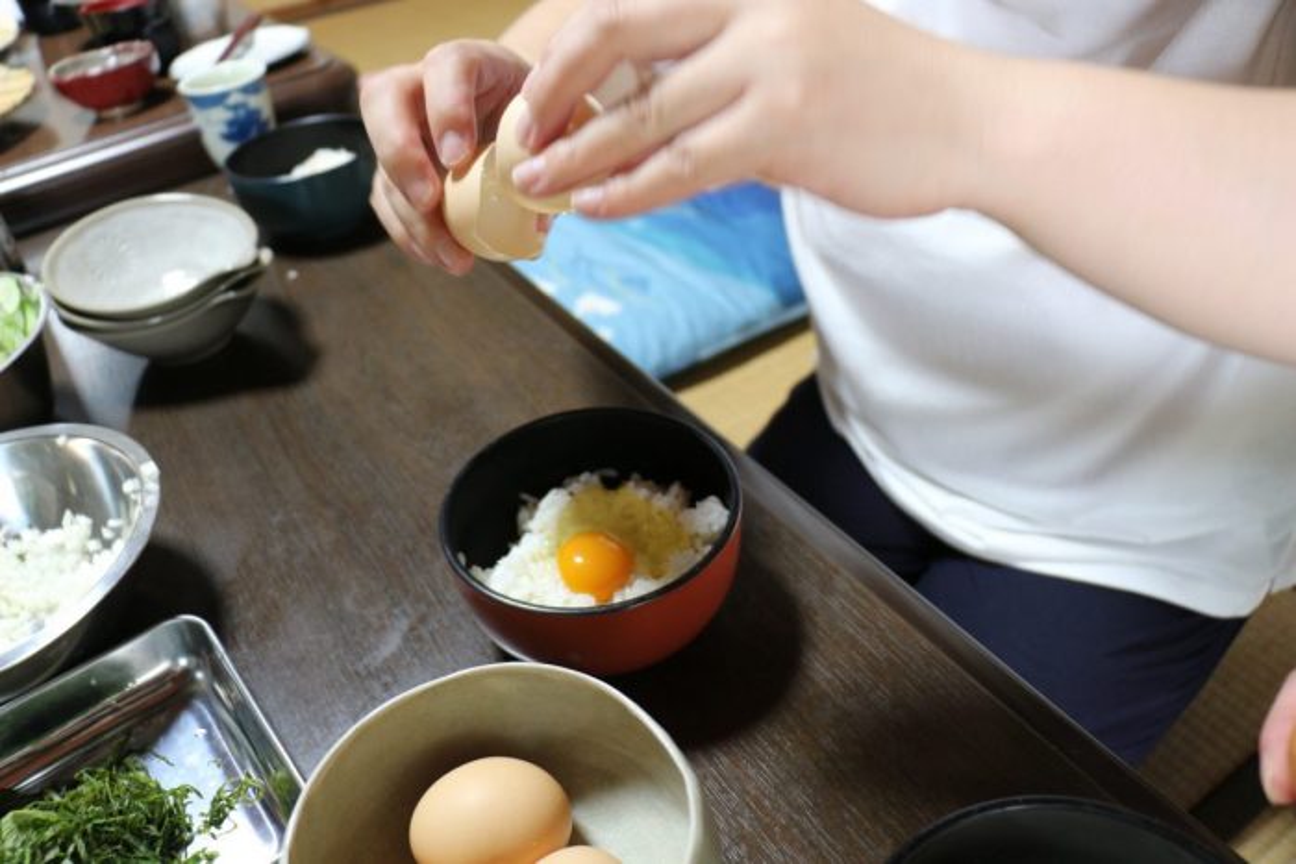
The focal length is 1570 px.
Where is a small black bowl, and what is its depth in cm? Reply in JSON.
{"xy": [545, 470], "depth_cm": 66.9}
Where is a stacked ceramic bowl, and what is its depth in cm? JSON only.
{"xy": [158, 274], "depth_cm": 85.3}
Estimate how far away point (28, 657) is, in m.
0.604
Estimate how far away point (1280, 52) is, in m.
0.672
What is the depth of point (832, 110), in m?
0.522
